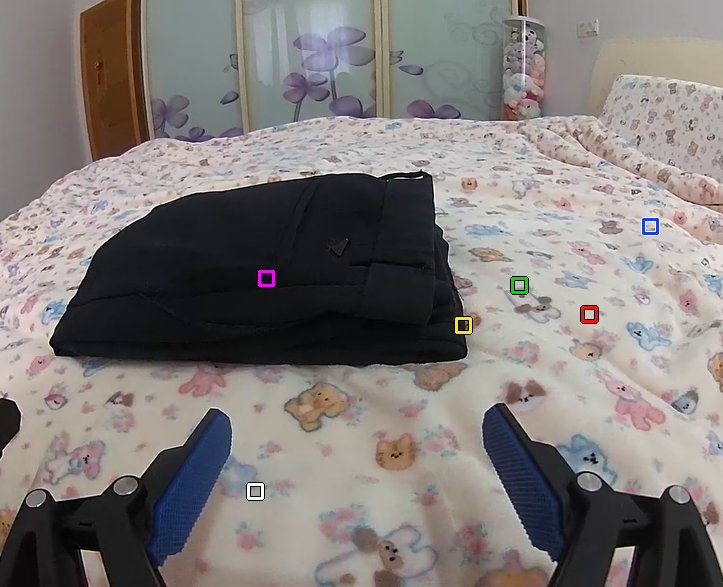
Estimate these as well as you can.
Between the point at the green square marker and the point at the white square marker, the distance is 9.4 inches.
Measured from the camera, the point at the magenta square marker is 8.7 inches away.
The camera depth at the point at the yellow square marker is 8.8 inches.
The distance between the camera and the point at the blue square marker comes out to 14.5 inches.
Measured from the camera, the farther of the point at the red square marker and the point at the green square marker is the point at the green square marker.
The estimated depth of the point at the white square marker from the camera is 5.2 inches.
